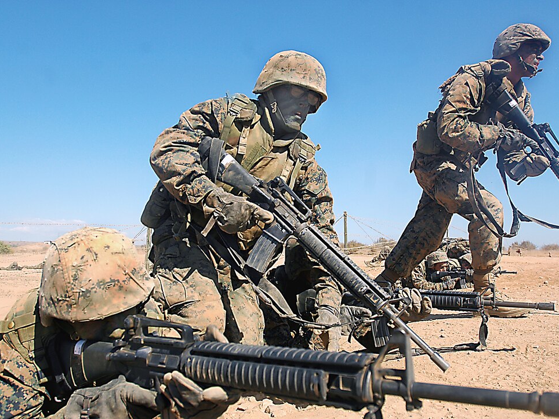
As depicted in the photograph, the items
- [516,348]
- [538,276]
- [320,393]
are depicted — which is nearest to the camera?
[320,393]

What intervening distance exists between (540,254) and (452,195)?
82.1ft

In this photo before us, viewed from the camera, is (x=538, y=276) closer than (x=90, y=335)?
No

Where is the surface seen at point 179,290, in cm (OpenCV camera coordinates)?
(-80, 64, 389)

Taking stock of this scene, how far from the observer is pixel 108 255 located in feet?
9.50

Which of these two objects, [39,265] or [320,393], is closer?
[320,393]

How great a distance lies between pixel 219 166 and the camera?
4013 mm

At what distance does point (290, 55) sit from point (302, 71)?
0.69 feet

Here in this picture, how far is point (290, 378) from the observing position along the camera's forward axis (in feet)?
6.72

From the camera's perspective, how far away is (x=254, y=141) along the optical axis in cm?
436

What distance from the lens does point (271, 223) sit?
3.97 m

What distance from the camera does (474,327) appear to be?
7.09 meters

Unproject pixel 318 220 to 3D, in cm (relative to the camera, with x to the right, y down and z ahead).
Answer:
(38, 11, 479)

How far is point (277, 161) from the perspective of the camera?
4488 mm

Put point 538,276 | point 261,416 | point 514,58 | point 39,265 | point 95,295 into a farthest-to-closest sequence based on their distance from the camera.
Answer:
point 39,265
point 538,276
point 514,58
point 261,416
point 95,295

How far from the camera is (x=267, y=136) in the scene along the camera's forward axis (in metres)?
4.40

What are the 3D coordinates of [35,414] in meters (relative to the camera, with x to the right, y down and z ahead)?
(-1.39, 1.17, 2.77)

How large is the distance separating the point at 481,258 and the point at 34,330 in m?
5.61

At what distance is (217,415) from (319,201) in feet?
9.06

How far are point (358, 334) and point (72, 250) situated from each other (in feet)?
9.58

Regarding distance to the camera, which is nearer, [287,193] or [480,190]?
[287,193]

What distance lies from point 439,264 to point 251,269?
8296 mm

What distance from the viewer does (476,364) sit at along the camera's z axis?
207 inches
